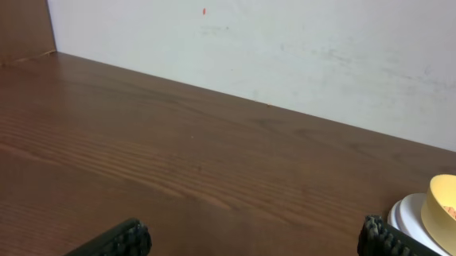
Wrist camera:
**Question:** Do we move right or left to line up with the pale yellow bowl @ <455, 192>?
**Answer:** right

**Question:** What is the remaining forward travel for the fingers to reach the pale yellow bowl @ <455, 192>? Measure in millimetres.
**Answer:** 204 millimetres

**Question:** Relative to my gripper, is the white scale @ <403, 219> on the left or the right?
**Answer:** right

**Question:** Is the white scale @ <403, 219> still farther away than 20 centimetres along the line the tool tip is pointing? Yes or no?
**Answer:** no

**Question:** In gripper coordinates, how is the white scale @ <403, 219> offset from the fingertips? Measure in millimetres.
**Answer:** 179 millimetres right, 149 millimetres down and 171 millimetres forward

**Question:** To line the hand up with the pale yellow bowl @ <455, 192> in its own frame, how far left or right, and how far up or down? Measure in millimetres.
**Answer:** 260 millimetres right and 133 millimetres down

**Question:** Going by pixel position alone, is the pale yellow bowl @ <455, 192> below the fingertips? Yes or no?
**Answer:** no

